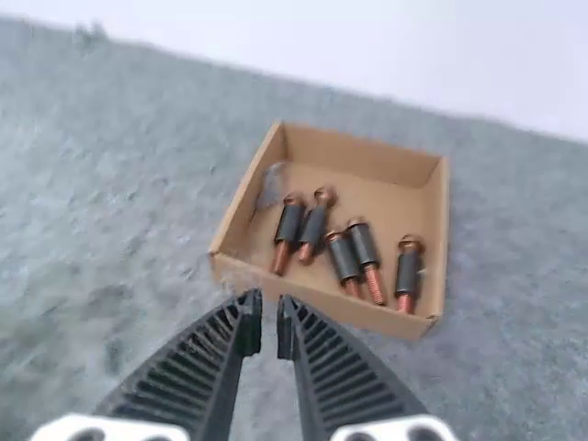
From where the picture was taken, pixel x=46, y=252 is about 0.339 metres away.
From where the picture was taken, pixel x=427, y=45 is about 0.450 metres away.
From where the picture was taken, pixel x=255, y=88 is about 0.501 metres away.
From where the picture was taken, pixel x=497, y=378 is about 0.283 metres away.
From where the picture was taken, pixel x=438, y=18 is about 0.427 metres away.
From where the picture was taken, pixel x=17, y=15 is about 0.562 metres away.
